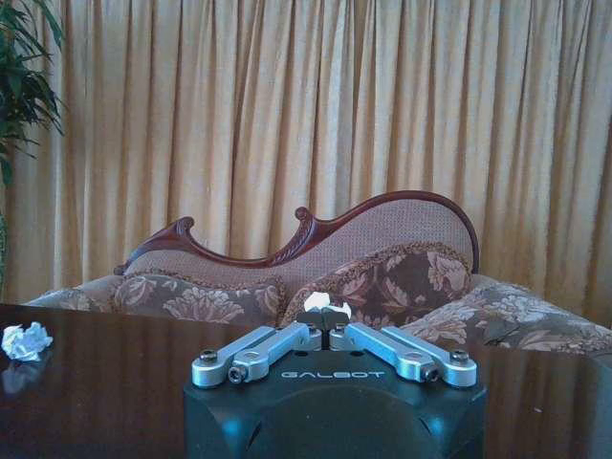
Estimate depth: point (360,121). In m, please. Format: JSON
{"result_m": 2.246}
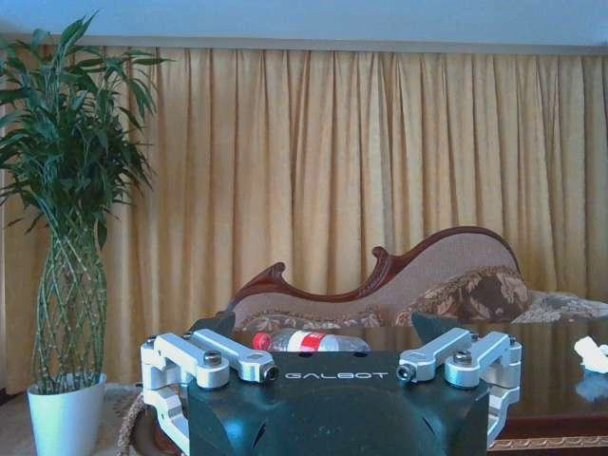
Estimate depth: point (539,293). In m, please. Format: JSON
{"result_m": 1.957}
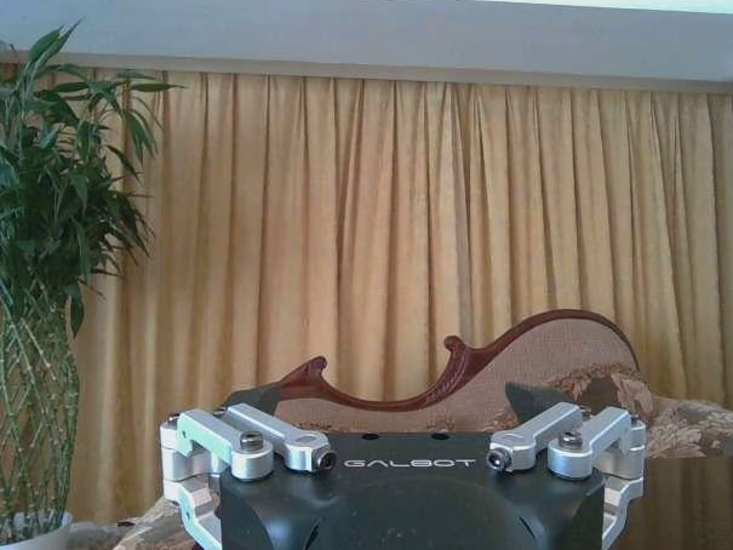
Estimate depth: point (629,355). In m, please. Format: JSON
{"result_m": 1.997}
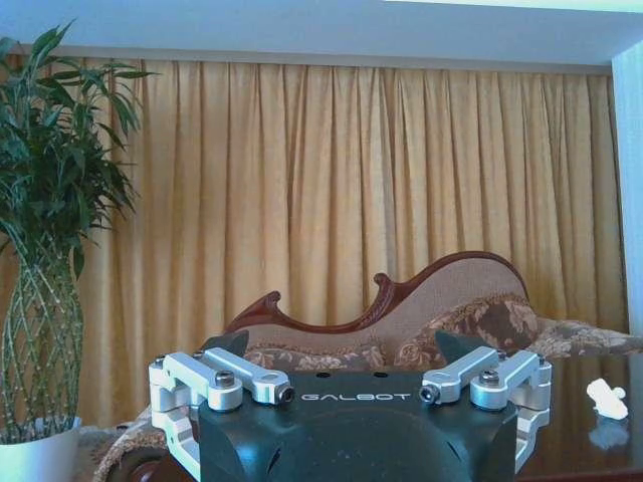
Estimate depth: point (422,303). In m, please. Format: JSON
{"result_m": 2.036}
